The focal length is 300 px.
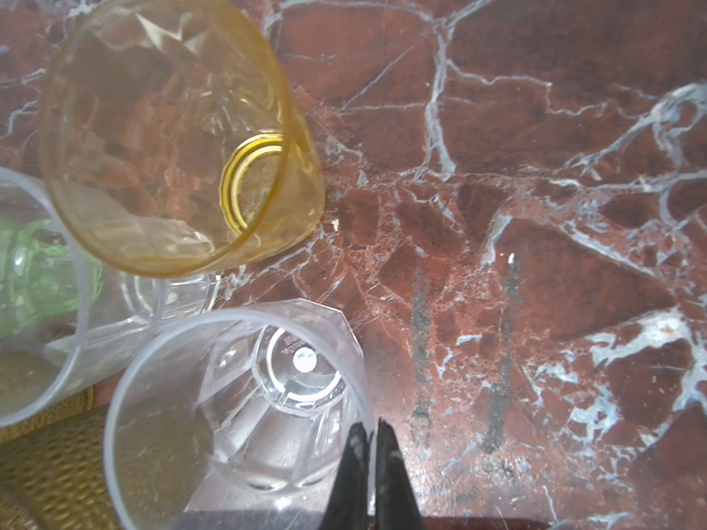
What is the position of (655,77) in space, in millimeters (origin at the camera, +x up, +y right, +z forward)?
(94, 162, 153)

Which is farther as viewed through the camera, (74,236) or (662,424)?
(662,424)

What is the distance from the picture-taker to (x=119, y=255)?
10.3 cm

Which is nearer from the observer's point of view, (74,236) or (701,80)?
(74,236)

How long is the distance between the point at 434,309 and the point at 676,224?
136mm

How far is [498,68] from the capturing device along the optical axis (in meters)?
0.165

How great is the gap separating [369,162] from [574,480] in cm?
20.6

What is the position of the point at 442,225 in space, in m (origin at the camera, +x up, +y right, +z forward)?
(0.021, 0.051, 0.171)

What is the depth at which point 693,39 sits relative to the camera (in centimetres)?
15.0

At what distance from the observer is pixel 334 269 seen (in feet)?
0.591

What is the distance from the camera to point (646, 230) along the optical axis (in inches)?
6.10

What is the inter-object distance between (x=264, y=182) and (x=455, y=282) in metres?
0.128

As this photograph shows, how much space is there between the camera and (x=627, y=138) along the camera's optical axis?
0.156 meters

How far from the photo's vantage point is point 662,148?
6.03 inches

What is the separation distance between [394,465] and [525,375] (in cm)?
12.7

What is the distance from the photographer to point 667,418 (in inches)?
6.08

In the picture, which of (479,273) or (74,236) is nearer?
(74,236)
